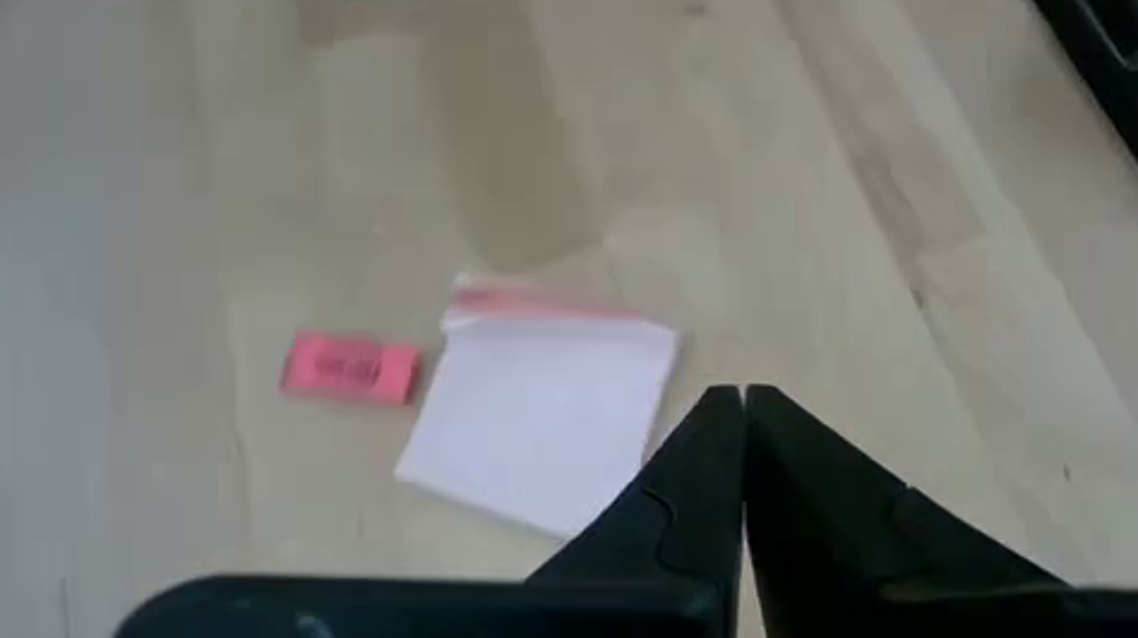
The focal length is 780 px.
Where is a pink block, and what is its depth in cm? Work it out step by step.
Location: (354, 368)
Endpoints: (348, 399), (356, 337)
Span in pixels = √((356 - 348)² + (399 - 337)²) = 63 px
True span ≈ 2.2 cm
Distance = focal length × true span / span in pixels = 780 × 2.2 / 63 = 27.2 cm
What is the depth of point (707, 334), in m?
0.268
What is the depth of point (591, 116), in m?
0.304
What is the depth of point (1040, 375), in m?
0.253
